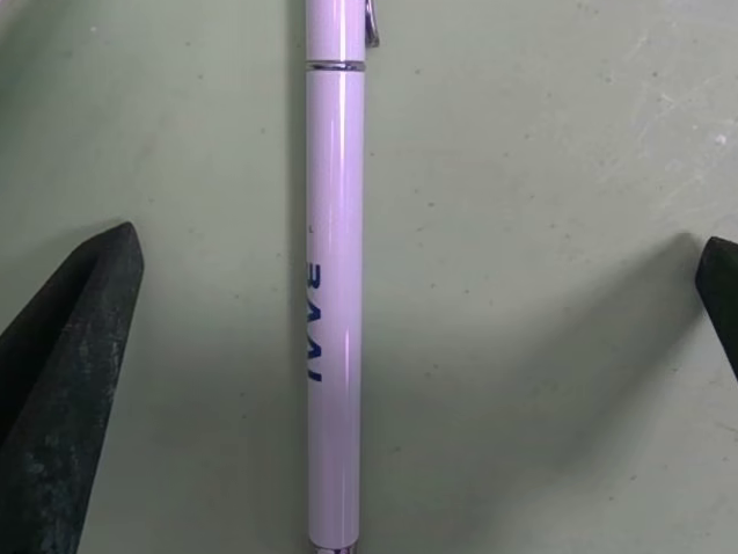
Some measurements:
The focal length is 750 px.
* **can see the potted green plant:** no
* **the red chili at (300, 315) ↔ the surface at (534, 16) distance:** not in the image
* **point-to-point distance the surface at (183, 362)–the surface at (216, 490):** 2.5 cm
